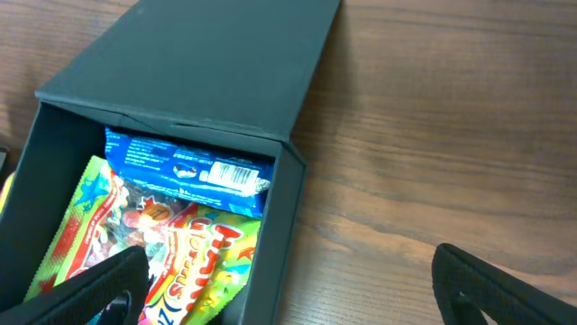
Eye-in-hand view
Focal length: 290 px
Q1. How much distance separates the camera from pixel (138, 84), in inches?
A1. Roughly 9 in from the viewpoint.

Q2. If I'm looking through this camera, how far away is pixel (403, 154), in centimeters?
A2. Its depth is about 23 cm.

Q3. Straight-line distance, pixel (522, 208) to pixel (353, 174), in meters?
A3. Close to 0.12 m.

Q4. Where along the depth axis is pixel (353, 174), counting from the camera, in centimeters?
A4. Estimated at 24 cm.

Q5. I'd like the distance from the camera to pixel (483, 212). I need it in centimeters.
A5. I'd estimate 21 cm.

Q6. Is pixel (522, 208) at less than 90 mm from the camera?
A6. nope

